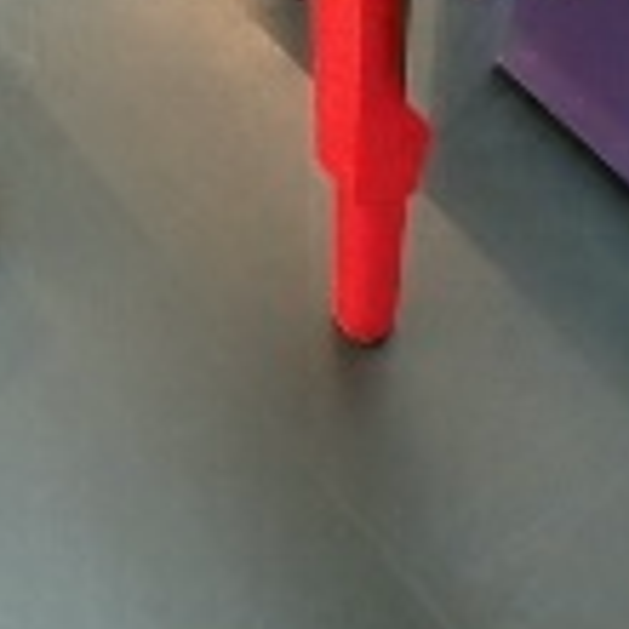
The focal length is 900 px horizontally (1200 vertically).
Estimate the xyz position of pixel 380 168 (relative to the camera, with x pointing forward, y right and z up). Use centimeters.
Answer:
(17.1, 1.3, 2.1)

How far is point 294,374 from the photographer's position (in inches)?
8.07

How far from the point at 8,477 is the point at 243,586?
5.4 centimetres

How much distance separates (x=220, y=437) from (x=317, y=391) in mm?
23

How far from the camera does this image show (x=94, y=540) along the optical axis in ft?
0.628

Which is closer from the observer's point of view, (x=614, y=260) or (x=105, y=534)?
(x=105, y=534)

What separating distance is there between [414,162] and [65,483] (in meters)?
0.090

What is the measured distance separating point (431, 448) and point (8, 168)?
0.382 feet

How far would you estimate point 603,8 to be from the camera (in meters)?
0.195

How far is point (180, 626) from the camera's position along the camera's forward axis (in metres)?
0.186

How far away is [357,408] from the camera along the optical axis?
0.664ft

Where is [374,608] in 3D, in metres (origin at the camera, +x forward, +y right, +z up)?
(0.187, 0.012, -0.045)

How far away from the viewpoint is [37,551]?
0.624 feet

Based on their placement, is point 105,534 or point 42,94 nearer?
point 105,534

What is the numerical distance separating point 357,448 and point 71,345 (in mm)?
67

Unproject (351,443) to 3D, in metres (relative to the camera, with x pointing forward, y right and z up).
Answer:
(0.199, 0.008, -0.021)

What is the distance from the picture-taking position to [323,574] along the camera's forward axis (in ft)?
0.621

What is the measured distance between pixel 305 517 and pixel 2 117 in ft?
0.365

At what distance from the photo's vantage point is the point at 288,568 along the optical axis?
19.0cm

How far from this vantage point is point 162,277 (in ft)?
0.701
